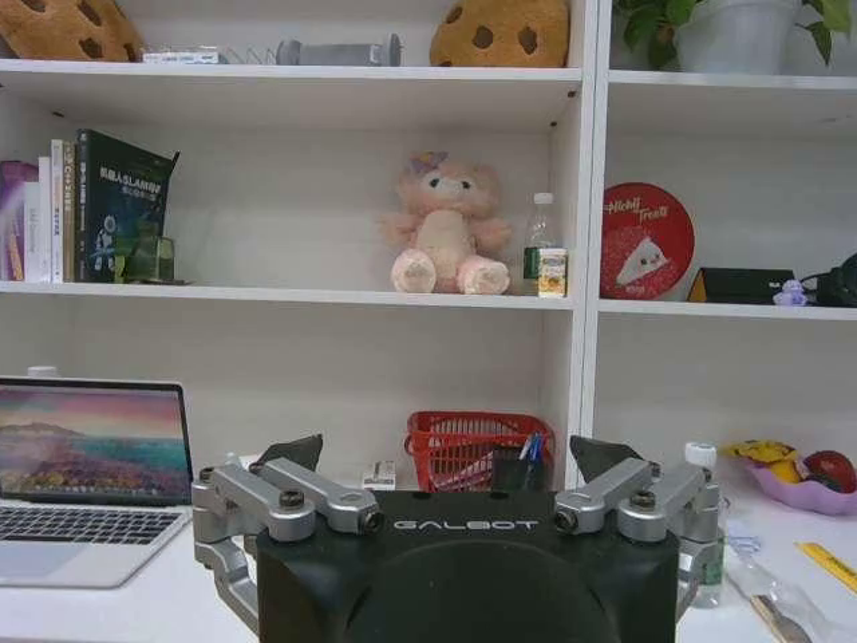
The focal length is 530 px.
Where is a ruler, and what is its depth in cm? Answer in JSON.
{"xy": [813, 549], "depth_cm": 74.0}
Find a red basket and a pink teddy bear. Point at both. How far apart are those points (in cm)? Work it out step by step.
Red basket: at (450, 445), depth ≈ 85.9 cm
Pink teddy bear: at (447, 227), depth ≈ 91.0 cm
Offset across the image ≈ 36.6 cm
Depth offset = 91.0 - 85.9 = 5.1 cm
Total distance = sqrt(offset across the image^2 + depth offset^2) = sqrt(36.6^2 + 5.1^2) = 37.0 cm
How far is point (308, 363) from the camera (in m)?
1.05
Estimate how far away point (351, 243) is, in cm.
103.4
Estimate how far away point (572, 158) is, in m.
0.83
